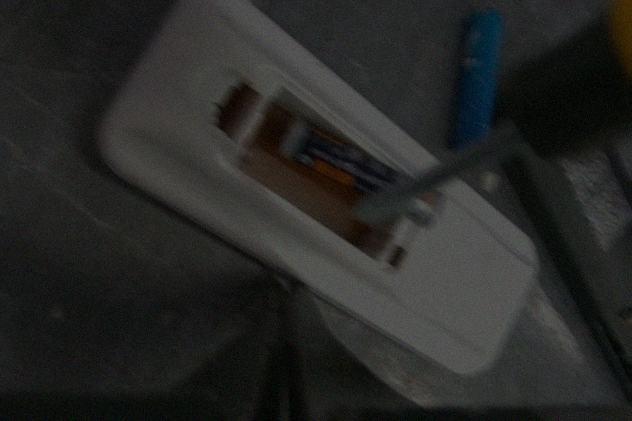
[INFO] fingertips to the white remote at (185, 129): 5 cm.
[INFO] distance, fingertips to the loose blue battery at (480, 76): 9 cm.
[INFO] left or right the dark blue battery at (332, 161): Right.
